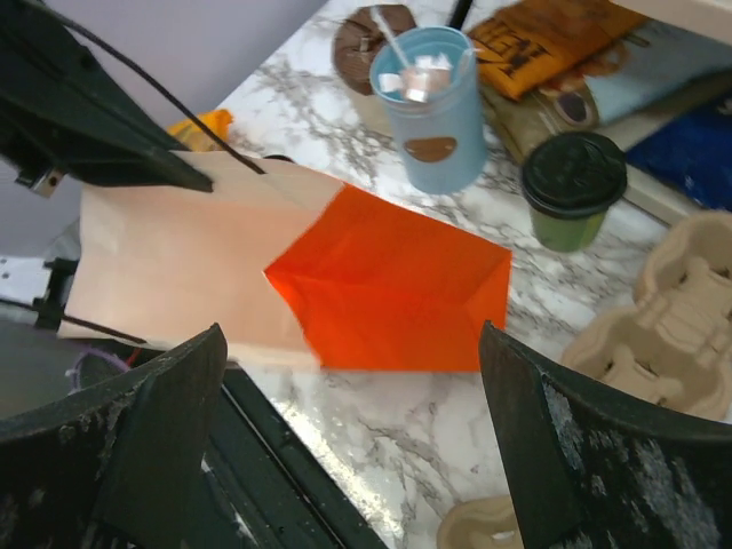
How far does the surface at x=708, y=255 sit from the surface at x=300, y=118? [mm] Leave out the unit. 562
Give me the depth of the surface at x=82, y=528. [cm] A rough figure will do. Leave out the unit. 7
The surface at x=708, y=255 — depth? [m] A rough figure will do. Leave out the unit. 0.39
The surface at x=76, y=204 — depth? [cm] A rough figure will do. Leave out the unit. 75
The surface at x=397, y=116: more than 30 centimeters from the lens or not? Yes.
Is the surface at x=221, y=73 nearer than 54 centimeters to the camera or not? No.
